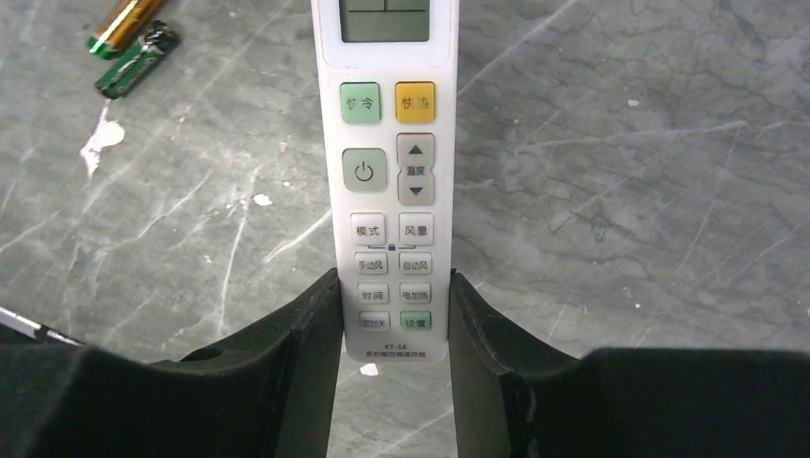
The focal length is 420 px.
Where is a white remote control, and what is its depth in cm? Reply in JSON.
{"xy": [386, 40], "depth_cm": 9.9}
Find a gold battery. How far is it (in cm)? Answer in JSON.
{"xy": [117, 21], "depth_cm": 17.4}
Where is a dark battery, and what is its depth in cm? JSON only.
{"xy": [159, 40], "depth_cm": 17.5}
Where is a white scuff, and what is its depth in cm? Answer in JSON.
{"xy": [108, 135], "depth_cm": 19.8}
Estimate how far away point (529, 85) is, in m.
0.174
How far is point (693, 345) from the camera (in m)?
0.205
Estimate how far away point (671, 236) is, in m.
0.189
